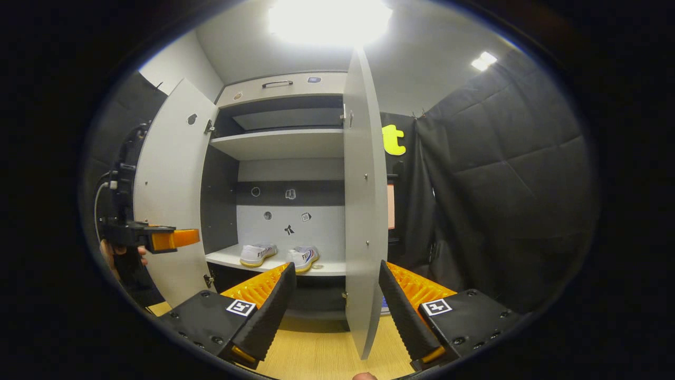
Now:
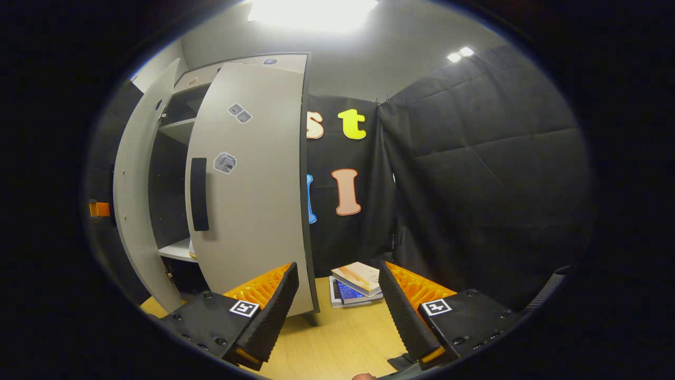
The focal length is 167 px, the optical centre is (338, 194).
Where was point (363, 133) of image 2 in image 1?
[402, 148]
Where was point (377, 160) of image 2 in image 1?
[417, 176]
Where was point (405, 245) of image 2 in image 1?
[442, 258]
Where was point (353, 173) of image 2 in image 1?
[394, 188]
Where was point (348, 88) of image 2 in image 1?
[385, 102]
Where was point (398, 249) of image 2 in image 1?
[435, 262]
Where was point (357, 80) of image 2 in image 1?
[393, 94]
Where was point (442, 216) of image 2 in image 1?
[478, 229]
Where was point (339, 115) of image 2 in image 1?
[380, 130]
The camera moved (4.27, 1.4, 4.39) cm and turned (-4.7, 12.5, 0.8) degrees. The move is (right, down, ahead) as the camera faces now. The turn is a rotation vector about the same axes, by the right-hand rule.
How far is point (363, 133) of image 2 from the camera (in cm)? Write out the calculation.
Same point in image 1: (402, 148)
Lens distortion: too large to triangulate
Depth: about 112.6 cm
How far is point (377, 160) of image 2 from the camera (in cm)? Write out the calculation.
Same point in image 1: (417, 176)
Lens distortion: too large to triangulate
Depth: about 111.2 cm
